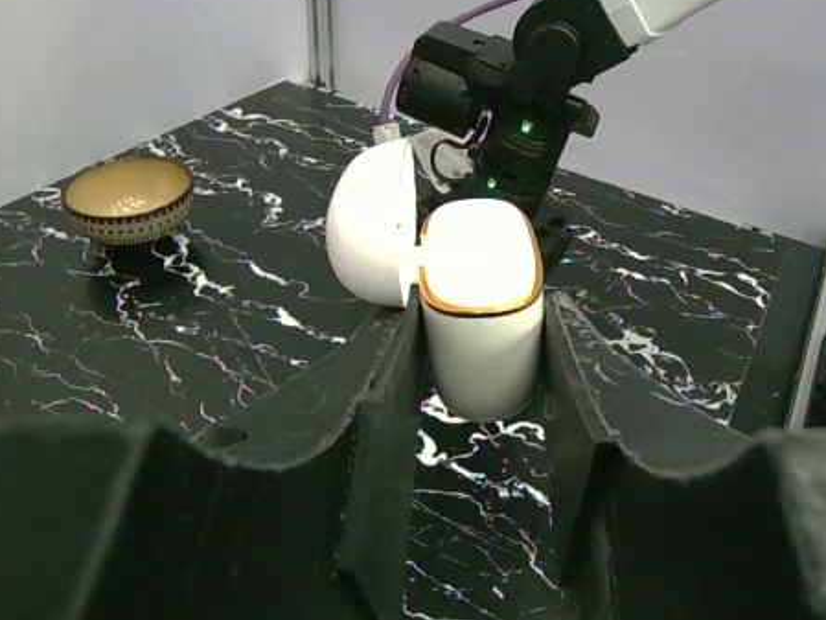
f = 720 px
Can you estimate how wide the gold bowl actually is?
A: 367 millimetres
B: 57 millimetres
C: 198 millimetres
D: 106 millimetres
D
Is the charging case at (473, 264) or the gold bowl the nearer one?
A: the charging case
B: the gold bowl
A
